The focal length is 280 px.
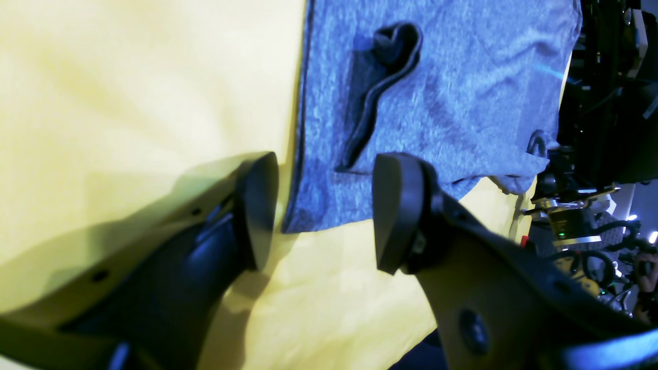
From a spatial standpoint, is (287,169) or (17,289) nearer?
(17,289)

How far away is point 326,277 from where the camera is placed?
0.509 ft

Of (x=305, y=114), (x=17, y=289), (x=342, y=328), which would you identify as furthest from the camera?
(x=342, y=328)

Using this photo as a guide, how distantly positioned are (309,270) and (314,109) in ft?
0.264

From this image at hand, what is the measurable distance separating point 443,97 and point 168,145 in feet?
0.606

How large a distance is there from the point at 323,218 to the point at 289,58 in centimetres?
7.5

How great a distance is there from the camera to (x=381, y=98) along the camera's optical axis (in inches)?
5.88

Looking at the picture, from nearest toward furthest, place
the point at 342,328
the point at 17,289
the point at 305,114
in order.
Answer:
the point at 17,289 < the point at 305,114 < the point at 342,328

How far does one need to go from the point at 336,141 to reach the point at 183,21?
77 mm

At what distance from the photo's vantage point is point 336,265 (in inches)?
6.27

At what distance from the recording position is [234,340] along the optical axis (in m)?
0.121

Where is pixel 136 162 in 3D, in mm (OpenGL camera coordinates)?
(-60, 8, -84)

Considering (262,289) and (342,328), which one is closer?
(262,289)

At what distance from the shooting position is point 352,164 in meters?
0.148

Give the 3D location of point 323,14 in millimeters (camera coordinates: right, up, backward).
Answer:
(-5, 73, -117)

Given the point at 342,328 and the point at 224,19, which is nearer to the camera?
the point at 224,19

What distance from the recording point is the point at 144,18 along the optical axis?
0.257ft

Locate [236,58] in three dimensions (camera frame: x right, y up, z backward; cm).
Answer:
(-3.4, 4.5, -9.7)

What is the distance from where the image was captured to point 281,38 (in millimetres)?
107

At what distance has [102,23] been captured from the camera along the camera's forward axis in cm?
7.3

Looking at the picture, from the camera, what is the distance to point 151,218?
0.090 metres

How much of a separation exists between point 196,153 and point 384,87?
3.95 inches

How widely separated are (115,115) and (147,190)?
0.023 meters
